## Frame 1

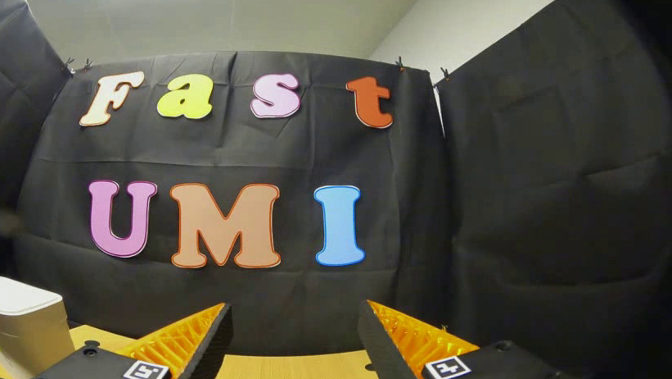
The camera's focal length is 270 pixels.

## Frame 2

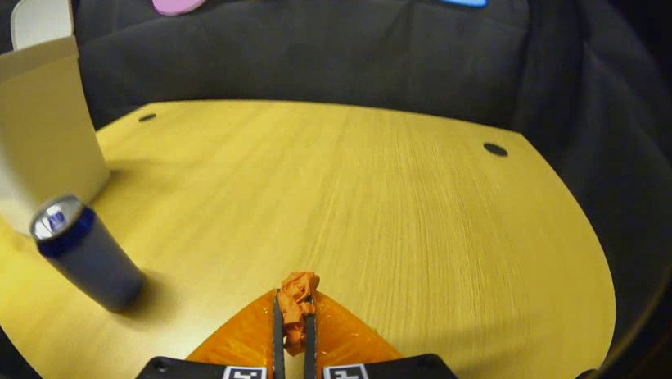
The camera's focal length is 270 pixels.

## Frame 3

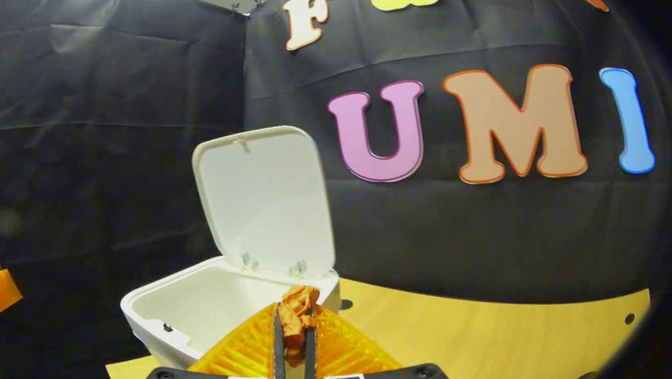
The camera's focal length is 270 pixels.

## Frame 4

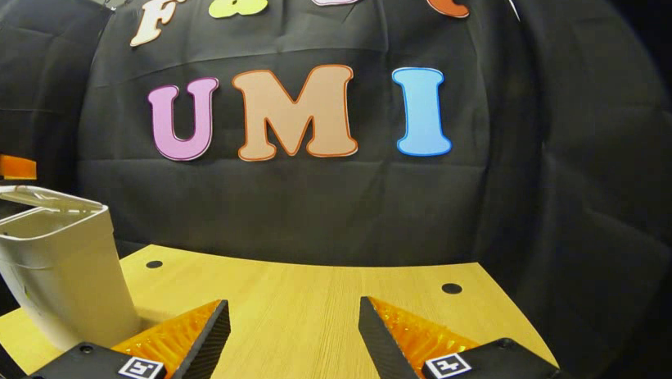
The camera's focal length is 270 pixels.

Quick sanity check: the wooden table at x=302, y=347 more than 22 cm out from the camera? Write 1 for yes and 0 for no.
1

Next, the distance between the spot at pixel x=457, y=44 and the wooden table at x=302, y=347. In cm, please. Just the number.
100.3

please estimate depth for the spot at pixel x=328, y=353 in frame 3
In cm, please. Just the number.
8.5

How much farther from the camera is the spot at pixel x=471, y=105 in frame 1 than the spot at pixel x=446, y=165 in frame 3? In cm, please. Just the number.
32.0

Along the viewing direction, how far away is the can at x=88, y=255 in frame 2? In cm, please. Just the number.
11.9

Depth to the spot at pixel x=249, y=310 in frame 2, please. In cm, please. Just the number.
11.4

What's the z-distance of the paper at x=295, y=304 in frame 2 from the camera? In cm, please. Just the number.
12.0

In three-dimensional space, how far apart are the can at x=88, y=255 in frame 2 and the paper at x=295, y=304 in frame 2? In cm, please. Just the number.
14.7

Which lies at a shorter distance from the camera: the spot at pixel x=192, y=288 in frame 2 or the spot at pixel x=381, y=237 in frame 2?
spot at pixel x=192, y=288 in frame 2

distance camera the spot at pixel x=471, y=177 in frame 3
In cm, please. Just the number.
62.8

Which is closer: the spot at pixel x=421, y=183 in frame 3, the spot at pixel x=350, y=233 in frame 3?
spot at pixel x=421, y=183 in frame 3

